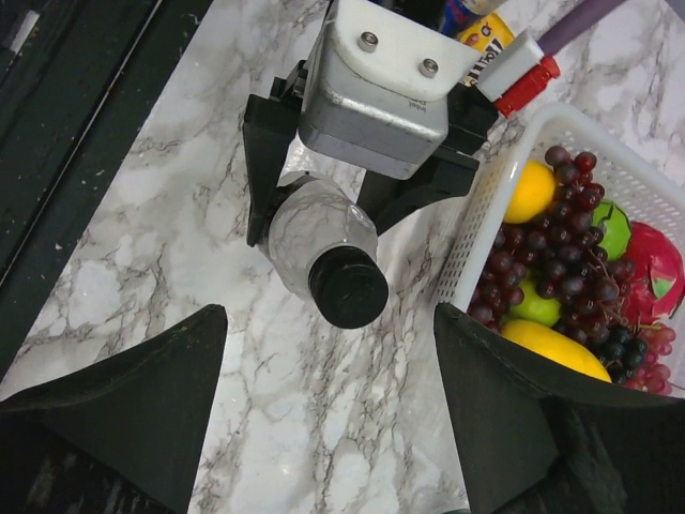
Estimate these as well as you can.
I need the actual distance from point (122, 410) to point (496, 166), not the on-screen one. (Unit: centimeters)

43 centimeters

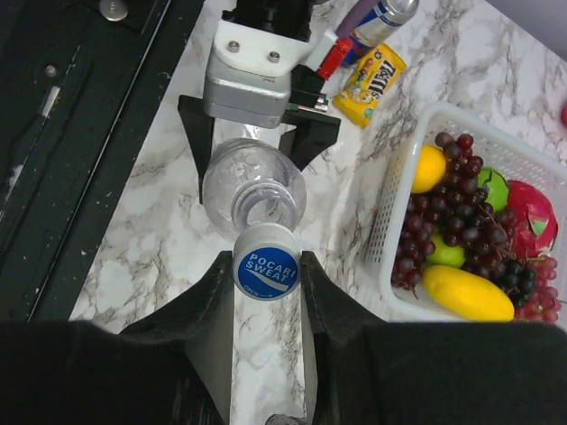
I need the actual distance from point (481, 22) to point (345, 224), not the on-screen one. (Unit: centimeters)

45 centimeters

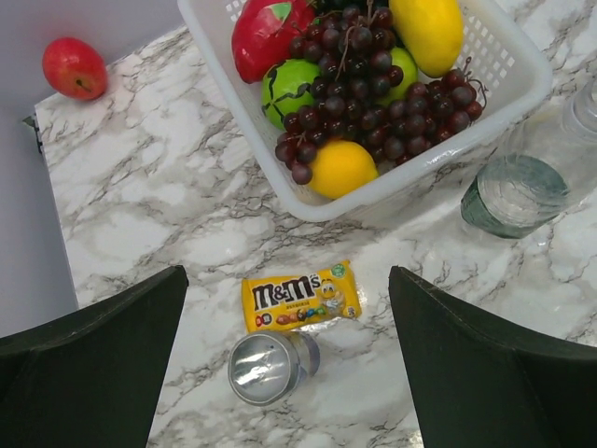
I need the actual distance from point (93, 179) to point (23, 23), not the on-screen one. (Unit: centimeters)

21 centimeters

